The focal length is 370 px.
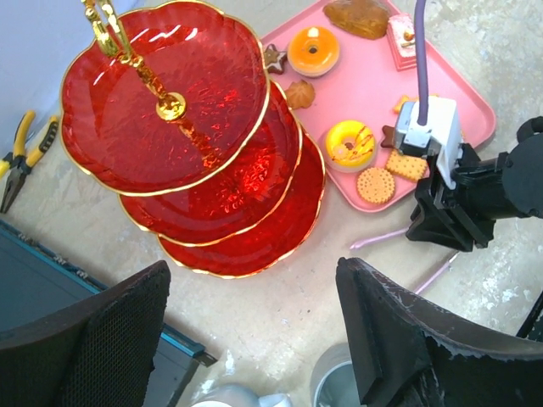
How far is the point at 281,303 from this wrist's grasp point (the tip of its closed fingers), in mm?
322

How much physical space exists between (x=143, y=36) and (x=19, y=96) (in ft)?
1.276

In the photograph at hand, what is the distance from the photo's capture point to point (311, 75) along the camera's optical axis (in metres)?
0.506

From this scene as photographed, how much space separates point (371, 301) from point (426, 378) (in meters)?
0.037

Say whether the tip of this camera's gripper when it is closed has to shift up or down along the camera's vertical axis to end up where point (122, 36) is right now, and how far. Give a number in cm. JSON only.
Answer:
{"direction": "up", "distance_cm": 12.0}

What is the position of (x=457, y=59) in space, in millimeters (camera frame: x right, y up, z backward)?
(255, 197, -492)

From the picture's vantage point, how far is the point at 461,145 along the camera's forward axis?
33.9cm

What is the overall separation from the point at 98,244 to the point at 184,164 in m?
0.321

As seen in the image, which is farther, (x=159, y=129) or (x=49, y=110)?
(x=49, y=110)

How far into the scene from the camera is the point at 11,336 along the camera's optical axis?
7.7 centimetres

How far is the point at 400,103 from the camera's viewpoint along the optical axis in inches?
18.88

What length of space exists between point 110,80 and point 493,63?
1.571 ft

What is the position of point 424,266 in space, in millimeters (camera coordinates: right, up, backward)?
(187, -77, -438)

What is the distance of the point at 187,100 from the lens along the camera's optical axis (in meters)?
0.284

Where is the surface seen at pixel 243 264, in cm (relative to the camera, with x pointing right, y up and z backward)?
(-3.4, -7.3, -43.9)

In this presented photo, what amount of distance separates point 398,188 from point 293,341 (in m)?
0.232

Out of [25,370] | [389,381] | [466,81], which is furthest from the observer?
[466,81]

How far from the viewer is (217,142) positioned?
26.0 centimetres

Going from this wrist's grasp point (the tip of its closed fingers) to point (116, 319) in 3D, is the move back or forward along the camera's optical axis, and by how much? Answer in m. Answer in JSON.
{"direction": "back", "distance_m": 0.051}

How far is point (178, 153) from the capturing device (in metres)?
0.264

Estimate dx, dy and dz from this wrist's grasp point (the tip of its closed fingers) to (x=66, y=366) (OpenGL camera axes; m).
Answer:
(-0.037, -0.007, 0.074)

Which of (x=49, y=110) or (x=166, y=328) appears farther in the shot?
(x=49, y=110)

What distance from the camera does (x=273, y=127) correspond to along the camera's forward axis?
0.361 m

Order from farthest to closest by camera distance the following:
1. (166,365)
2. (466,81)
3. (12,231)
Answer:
(12,231) → (466,81) → (166,365)

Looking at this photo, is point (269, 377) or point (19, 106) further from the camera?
point (19, 106)

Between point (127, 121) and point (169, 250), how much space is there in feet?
0.694

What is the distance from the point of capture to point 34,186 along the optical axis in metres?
0.550
